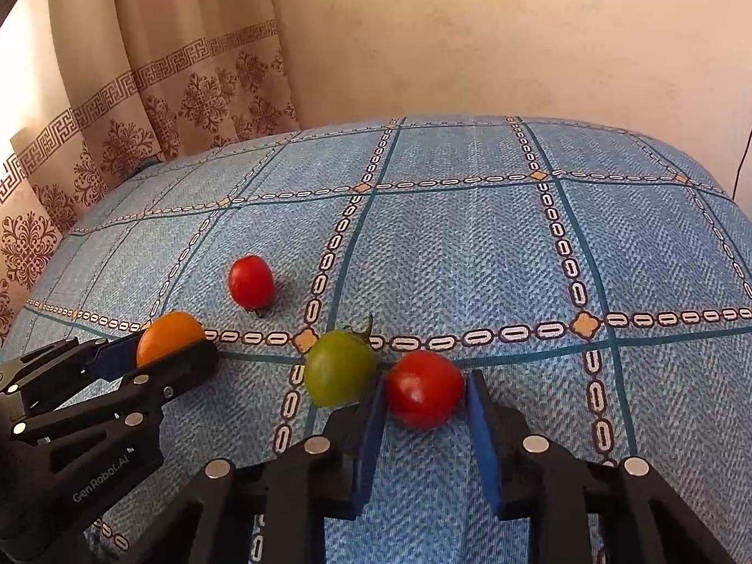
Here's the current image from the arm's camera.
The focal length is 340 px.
[request] Sweeping a vertical line from the image's left edge toward its right, would it reach the red tomato near [424, 390] before the orange fruit near [169, 336]?
[reply] no
[request] Would pulling the red tomato near [424, 390] toward the orange fruit near [169, 336] mean dragging it to the left in the image?
[reply] yes
